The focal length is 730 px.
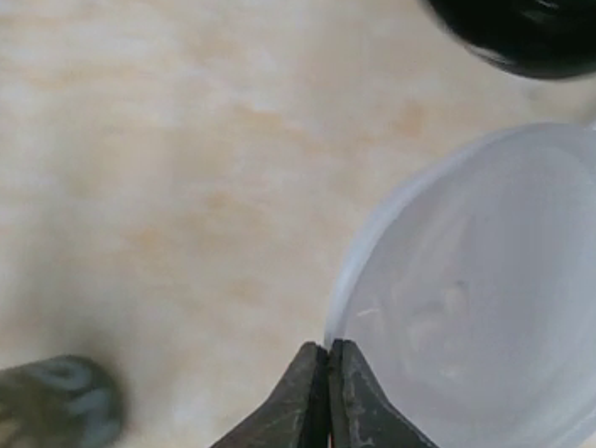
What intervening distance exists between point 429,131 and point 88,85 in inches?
7.57

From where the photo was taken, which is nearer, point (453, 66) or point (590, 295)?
point (590, 295)

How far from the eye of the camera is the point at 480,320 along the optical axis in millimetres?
166

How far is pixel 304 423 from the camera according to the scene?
3.84 inches

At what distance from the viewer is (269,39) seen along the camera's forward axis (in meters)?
0.371

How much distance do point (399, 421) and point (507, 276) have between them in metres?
0.074

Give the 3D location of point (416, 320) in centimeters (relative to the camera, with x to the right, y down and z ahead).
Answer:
(2.7, 2.2, 16.2)

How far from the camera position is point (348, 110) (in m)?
0.360

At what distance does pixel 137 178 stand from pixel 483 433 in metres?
0.282

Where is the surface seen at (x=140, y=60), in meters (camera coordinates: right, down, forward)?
(-0.083, -0.087, 0.400)

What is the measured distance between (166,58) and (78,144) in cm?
7.3

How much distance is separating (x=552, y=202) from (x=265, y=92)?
238 millimetres

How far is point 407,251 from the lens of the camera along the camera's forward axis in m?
0.155

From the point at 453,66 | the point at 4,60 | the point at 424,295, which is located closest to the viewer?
the point at 424,295

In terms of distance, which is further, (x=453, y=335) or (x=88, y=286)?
(x=88, y=286)

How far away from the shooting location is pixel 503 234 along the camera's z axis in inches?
6.22

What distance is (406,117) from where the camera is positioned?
34.9 cm

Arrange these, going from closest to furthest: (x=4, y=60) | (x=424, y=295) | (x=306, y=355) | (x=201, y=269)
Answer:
(x=306, y=355) → (x=424, y=295) → (x=201, y=269) → (x=4, y=60)

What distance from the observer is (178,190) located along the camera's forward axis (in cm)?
40.0

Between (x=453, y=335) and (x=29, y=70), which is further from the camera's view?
(x=29, y=70)

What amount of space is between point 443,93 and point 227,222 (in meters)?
0.131

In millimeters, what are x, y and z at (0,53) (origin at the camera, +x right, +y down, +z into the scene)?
(-169, -97, 433)

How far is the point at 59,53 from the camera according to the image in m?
0.418
